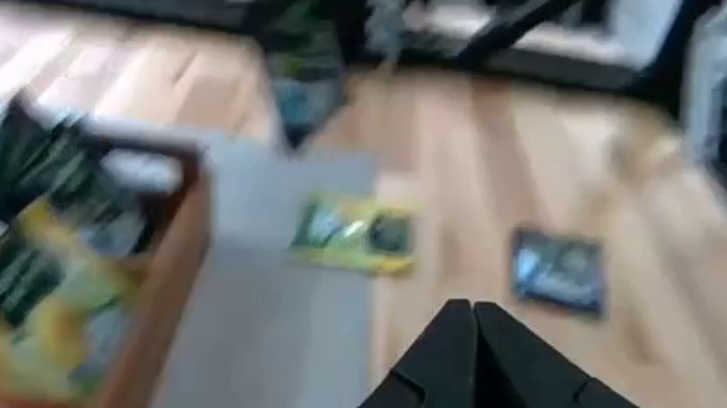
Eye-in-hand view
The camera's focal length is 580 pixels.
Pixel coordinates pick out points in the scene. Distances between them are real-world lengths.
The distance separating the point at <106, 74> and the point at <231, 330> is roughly 30.8 centimeters.
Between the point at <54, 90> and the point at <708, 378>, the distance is 52.7 centimeters.
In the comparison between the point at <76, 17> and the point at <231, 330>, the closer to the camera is the point at <231, 330>.
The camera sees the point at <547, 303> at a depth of 36.9 centimeters.
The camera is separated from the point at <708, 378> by 33.4 centimeters.
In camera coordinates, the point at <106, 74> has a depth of 52.9 centimeters.
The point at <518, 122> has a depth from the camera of 56.3 centimeters.
